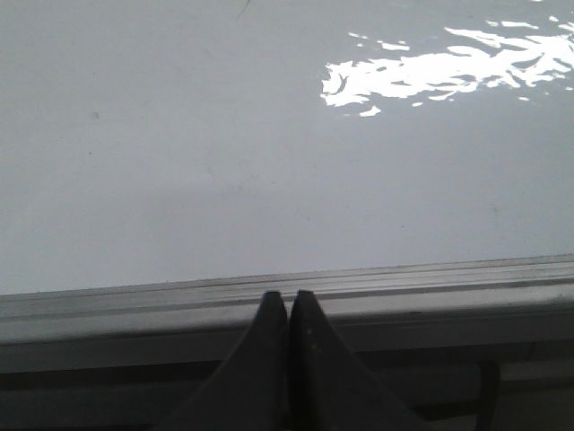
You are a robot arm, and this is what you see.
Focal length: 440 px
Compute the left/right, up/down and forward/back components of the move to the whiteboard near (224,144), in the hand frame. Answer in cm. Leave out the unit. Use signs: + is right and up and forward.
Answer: (-2.7, +2.5, +9.8)
